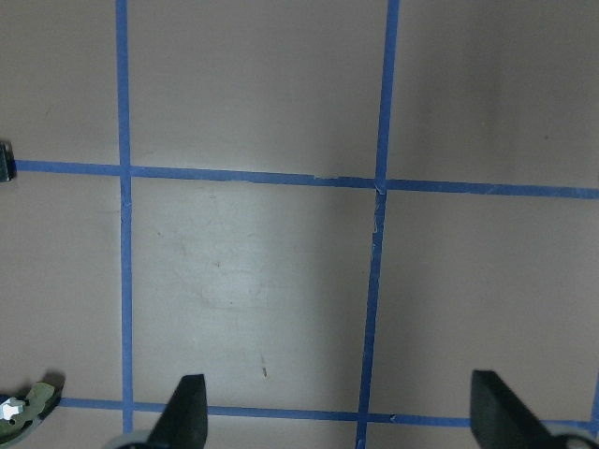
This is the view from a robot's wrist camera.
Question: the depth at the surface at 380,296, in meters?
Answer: 0.427 meters

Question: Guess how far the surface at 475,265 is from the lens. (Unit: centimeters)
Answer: 42.1 centimeters

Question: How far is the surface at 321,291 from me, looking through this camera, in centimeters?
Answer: 42.6 centimeters

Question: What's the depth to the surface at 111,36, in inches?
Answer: 15.2 inches

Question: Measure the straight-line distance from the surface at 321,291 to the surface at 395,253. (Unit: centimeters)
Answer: 8.1 centimeters

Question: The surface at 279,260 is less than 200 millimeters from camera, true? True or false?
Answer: false

